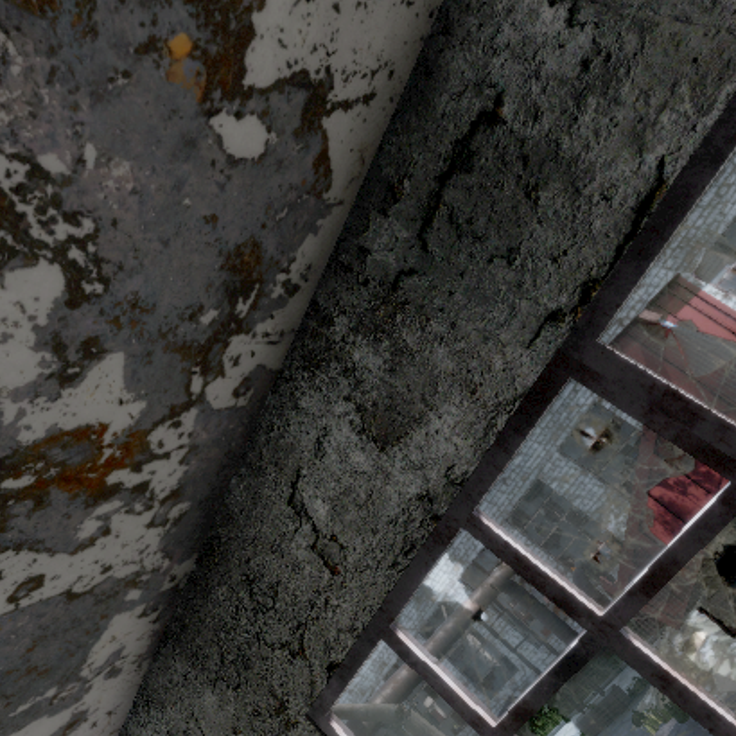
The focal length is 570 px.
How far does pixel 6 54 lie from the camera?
2.21 meters

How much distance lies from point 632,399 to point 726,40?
183 cm

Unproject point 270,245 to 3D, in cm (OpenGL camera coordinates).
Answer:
(-65, 78, -389)

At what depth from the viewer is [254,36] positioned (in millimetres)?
2987

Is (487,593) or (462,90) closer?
(462,90)

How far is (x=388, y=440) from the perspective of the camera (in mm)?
4305

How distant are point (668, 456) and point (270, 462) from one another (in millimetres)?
8121

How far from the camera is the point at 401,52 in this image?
387cm

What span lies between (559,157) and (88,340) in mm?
2886

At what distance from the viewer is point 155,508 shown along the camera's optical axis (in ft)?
14.9

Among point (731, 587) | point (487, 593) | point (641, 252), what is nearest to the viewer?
point (641, 252)

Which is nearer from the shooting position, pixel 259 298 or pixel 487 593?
pixel 259 298

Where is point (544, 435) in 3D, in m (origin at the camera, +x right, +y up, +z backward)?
(8.27, -3.35, -27.28)

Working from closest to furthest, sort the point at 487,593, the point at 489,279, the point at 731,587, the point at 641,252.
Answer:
the point at 641,252 < the point at 489,279 < the point at 731,587 < the point at 487,593

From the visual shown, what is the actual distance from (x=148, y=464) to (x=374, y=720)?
10.1 meters

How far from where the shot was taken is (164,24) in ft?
8.57

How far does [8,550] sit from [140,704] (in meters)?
4.05

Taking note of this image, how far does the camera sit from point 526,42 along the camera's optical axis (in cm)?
366

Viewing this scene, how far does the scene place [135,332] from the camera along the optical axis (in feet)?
11.1

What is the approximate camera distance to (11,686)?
434cm

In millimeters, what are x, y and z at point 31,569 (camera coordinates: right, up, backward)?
(-2363, -1423, -3770)

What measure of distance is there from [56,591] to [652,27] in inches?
207

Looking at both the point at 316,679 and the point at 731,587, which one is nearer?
the point at 316,679
